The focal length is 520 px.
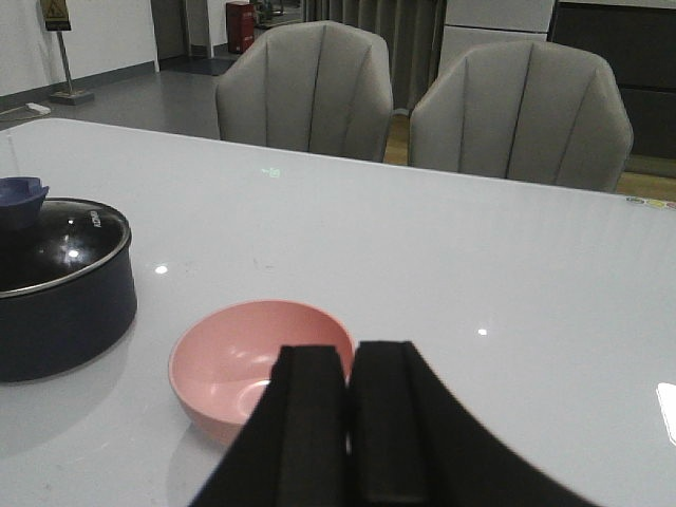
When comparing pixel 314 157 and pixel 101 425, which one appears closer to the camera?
pixel 101 425

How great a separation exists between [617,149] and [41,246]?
101.3cm

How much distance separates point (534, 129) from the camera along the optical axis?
1.163 metres

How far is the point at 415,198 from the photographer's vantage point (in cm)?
77.7

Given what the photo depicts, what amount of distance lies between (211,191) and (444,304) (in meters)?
0.406

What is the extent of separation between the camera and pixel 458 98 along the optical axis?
117.8 cm

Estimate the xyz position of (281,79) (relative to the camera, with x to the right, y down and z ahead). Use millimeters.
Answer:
(-137, -411, 1328)

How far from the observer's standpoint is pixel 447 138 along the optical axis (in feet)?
3.901

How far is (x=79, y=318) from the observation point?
42.7 centimetres

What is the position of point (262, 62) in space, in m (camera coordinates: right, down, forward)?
(-0.183, -0.448, 1.312)

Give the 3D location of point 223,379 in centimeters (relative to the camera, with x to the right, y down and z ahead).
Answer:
(-8.7, 10.8, 40.7)

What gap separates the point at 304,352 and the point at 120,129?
1039mm

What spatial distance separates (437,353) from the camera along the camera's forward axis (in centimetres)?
47.7

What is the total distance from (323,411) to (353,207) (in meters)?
0.661

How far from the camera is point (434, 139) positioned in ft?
3.867

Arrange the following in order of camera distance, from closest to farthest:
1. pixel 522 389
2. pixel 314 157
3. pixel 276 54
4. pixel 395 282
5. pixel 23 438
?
1. pixel 23 438
2. pixel 522 389
3. pixel 395 282
4. pixel 314 157
5. pixel 276 54

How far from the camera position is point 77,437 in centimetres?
38.5

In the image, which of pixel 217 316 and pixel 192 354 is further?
pixel 217 316

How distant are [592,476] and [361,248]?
34.7 cm

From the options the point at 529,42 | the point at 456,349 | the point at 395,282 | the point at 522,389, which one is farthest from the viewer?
the point at 529,42

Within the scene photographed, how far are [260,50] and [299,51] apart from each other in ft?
0.321

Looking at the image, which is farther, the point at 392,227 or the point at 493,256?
the point at 392,227

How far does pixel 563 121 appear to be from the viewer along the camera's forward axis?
1.127 metres
